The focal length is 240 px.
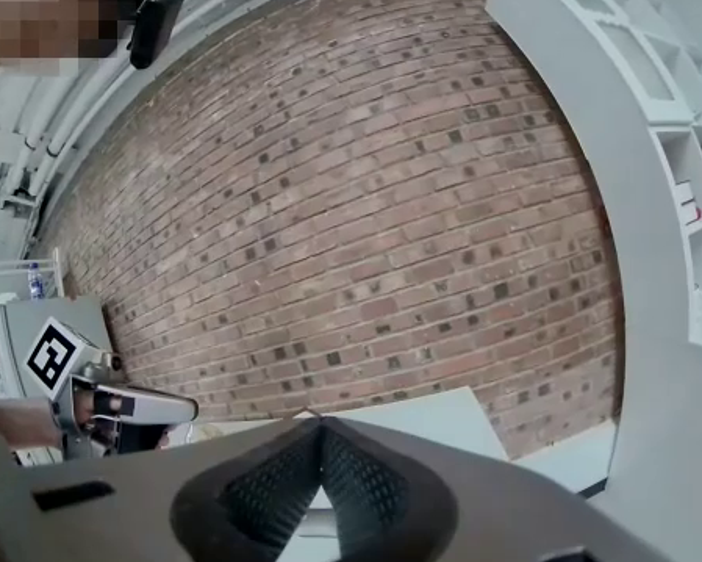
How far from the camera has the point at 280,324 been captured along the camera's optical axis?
0.746 m

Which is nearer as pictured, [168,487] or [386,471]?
[168,487]

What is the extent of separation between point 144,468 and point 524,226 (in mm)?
841

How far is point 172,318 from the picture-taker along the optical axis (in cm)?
83.1

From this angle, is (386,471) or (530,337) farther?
(530,337)

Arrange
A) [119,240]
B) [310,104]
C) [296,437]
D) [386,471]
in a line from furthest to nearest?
[119,240] > [310,104] > [296,437] > [386,471]

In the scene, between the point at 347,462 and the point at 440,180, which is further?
the point at 440,180

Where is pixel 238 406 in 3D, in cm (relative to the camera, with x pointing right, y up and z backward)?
(-43.7, -48.9, -78.6)

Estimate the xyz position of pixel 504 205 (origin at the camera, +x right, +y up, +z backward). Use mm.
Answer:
(449, 224, -631)

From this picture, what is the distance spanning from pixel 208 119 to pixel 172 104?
1.082ft

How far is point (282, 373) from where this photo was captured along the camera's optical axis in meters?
0.750

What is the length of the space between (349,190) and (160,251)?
2.734 ft

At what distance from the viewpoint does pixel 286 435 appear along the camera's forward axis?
78 millimetres

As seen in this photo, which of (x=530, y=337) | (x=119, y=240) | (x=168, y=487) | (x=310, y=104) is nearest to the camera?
(x=168, y=487)

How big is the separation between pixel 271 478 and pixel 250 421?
3.071ft

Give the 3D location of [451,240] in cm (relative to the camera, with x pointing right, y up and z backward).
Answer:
(28.6, 11.8, -65.8)

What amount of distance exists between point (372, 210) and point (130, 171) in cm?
124.9

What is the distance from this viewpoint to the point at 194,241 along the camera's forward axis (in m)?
0.799

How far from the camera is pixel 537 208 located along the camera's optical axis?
61.4cm

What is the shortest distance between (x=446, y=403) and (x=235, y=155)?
1056 mm

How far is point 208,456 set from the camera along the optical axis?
0.052m

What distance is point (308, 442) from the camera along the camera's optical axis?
0.084 metres

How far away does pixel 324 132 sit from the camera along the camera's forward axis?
0.708 metres
